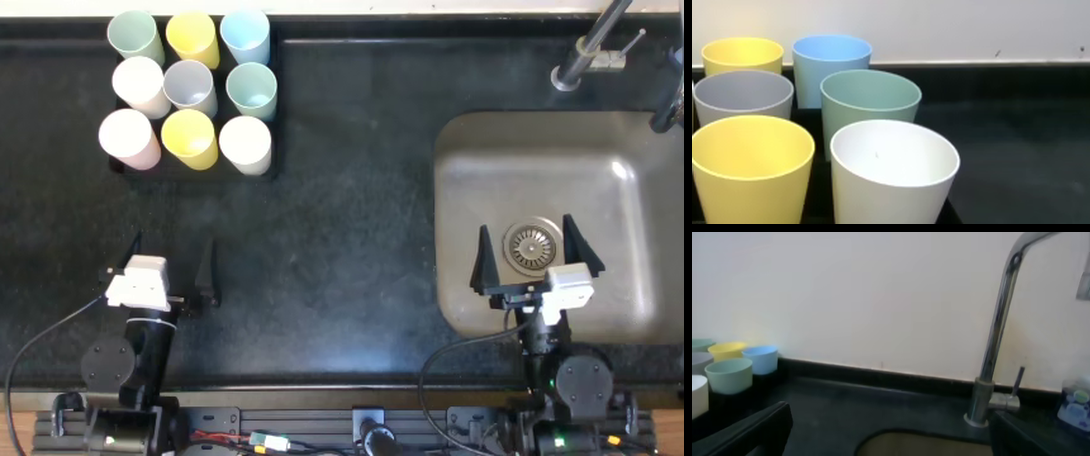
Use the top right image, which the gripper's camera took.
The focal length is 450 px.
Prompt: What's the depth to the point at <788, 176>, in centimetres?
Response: 23.8 centimetres

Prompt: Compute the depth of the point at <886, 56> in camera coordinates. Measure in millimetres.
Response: 502 millimetres

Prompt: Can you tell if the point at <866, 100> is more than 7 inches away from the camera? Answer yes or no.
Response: yes

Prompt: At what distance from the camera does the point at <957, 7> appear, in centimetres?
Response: 50.2 centimetres

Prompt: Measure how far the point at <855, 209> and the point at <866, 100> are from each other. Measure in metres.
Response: 0.132 metres

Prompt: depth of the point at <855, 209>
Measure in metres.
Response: 0.255 metres

